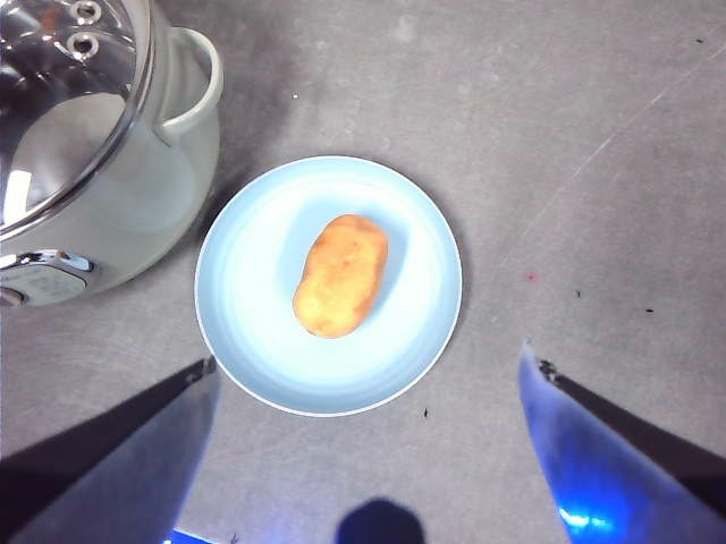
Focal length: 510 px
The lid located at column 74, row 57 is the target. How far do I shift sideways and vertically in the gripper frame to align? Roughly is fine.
9 in to the left, 3 in up
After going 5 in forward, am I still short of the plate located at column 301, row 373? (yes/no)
Yes
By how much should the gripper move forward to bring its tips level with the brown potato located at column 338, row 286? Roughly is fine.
8 in
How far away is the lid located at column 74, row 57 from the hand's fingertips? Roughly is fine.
16 in
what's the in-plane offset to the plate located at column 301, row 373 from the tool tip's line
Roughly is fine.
2 in to the left, 6 in down
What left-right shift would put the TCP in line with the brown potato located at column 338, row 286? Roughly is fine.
1 in to the left
